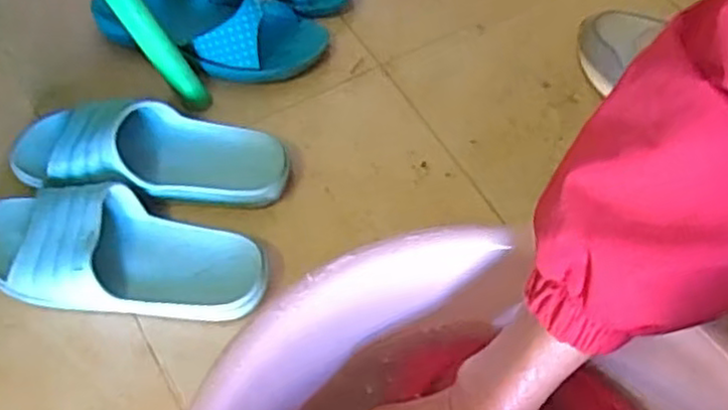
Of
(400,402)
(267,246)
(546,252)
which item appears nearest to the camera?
(546,252)

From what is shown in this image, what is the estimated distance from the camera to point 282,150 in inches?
24.79

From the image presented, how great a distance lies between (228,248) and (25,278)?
0.153 meters

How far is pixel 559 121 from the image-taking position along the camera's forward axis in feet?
2.191

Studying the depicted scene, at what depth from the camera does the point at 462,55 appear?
2.381ft

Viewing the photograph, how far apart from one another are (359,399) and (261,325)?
105mm

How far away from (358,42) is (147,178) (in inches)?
9.77

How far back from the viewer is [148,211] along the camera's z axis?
0.590 metres

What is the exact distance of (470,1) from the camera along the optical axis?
76.9cm

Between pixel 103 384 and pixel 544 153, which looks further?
pixel 544 153

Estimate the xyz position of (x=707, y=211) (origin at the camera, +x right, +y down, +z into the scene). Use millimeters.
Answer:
(151, 3, 317)

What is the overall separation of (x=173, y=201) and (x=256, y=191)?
0.071m

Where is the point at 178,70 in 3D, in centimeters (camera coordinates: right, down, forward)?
(-16.1, -11.6, 65.4)

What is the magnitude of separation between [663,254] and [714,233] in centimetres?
2.3

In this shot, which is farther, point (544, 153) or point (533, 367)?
point (544, 153)

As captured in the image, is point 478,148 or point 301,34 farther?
point 301,34

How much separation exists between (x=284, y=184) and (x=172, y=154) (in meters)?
0.094

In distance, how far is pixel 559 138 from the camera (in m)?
0.653

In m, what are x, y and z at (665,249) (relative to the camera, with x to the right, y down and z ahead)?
(0.137, 0.020, 0.326)

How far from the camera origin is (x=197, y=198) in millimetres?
618

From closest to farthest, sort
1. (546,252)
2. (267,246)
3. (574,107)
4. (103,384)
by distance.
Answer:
(546,252), (103,384), (267,246), (574,107)

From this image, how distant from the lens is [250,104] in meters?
0.689

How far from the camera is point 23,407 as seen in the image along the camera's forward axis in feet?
1.778
